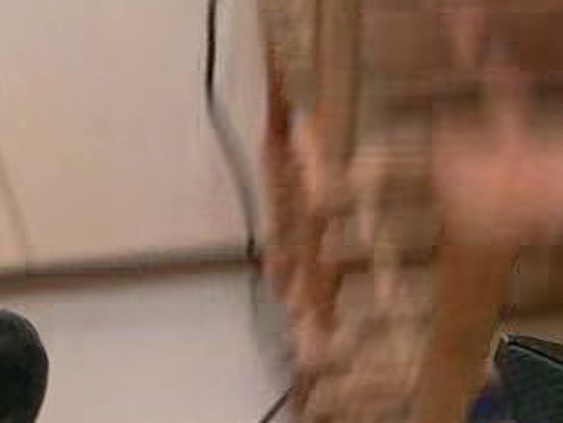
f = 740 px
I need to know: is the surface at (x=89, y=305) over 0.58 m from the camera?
Yes.
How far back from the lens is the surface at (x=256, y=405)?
Depth: 0.804 m.
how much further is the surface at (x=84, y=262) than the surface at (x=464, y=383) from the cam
Roughly 0.647 m farther from the camera.
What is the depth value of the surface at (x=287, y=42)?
Roughly 0.628 m.
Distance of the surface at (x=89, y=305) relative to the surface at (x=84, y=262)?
That's roughly 0.068 m.
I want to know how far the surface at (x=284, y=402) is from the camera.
The camera is 0.804 m from the surface at (x=284, y=402).
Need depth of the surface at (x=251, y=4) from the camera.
Somewhere near 0.684 m.
